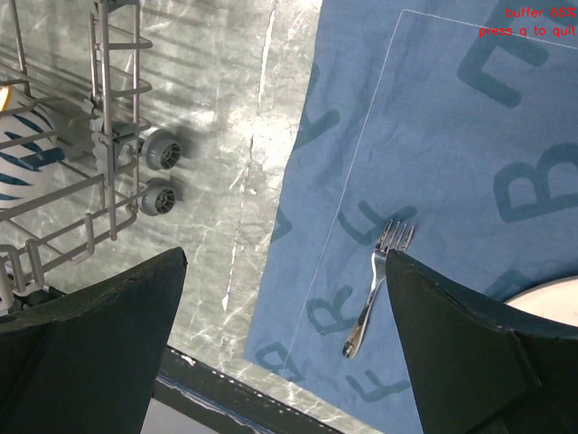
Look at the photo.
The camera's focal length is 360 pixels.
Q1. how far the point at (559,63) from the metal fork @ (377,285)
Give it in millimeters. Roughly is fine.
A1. 194 millimeters

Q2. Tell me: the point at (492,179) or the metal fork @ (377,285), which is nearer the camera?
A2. the point at (492,179)

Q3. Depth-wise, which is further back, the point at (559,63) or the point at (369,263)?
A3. the point at (369,263)

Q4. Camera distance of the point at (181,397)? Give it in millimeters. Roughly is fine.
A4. 482 millimeters

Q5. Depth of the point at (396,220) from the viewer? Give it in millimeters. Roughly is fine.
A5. 267 millimeters

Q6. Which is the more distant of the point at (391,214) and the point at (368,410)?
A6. the point at (368,410)

